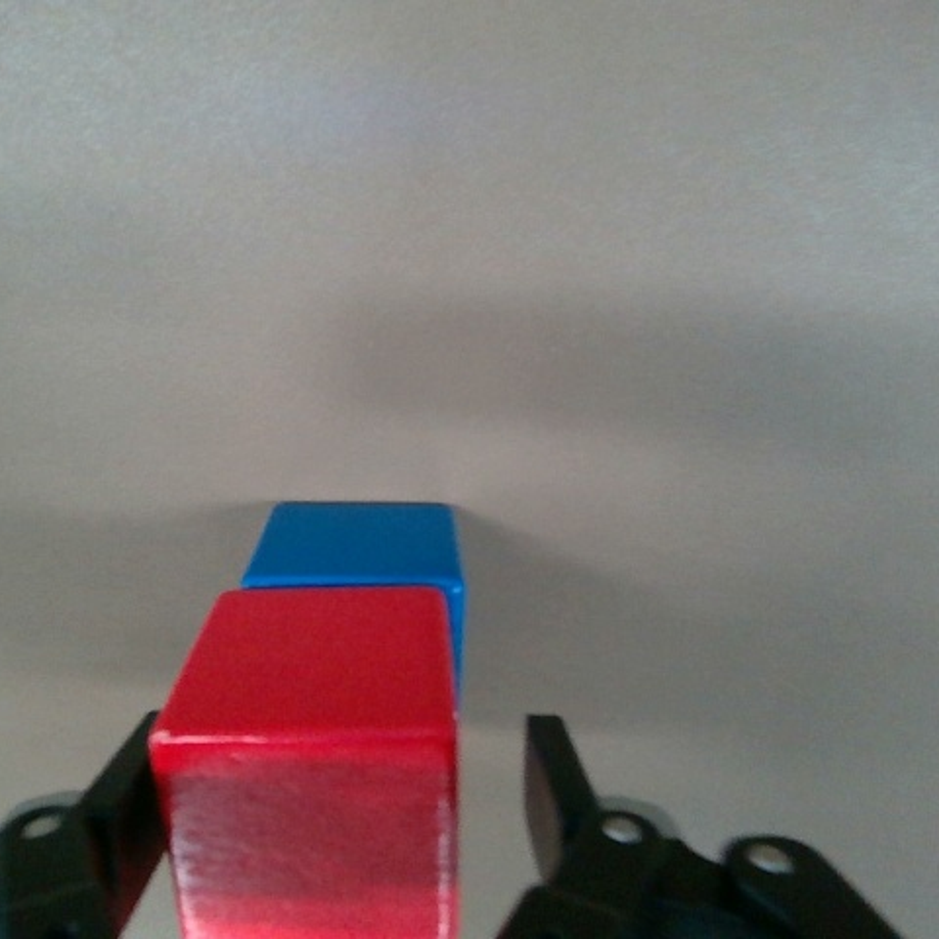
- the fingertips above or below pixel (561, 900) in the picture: Above.
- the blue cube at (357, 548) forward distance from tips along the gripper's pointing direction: 21 mm.
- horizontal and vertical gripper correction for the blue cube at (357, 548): 2 mm to the left, 40 mm up.
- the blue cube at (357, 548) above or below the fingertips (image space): Above.
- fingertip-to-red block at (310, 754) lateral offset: 6 mm to the left.
